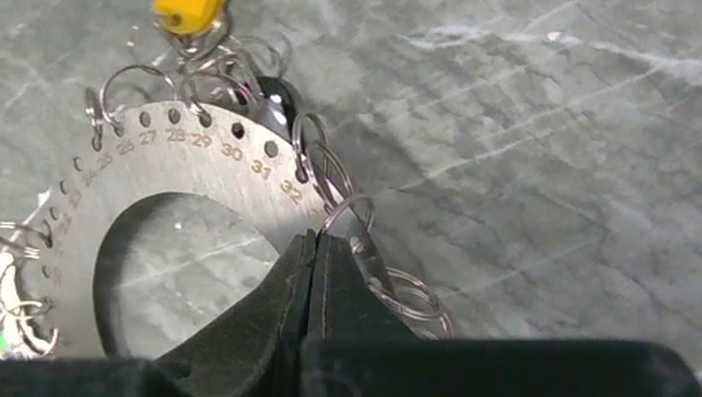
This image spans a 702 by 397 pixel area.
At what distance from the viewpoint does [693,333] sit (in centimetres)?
17.5

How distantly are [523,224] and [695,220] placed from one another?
0.044m

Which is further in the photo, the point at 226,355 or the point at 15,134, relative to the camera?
the point at 15,134

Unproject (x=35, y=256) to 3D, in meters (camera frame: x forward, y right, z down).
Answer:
(0.232, -0.113, 0.021)

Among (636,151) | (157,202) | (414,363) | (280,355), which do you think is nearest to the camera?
(414,363)

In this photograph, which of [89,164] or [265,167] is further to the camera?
[89,164]

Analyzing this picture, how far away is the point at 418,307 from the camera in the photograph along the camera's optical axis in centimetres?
19.5

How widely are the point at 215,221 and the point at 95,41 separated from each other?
0.074 m

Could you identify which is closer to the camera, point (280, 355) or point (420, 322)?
point (280, 355)

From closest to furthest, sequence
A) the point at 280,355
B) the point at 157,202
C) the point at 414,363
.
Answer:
the point at 414,363, the point at 280,355, the point at 157,202

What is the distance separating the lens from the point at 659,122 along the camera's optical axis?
17.1 centimetres

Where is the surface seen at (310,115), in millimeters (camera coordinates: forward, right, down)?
(197, -12, -25)

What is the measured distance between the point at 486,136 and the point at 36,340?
6.81 inches

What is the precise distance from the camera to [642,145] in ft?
0.566

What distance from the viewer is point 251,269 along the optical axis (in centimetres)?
21.0

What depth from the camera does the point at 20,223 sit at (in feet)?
0.772

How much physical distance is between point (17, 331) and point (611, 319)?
20.2cm

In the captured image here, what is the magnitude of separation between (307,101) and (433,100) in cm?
3.9

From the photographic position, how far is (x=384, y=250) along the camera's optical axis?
196 millimetres

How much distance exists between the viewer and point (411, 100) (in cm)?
18.9

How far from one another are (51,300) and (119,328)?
1.01 inches

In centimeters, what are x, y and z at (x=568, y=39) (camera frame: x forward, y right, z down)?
(17.4, 5.9, -4.3)

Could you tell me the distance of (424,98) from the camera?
0.188 meters
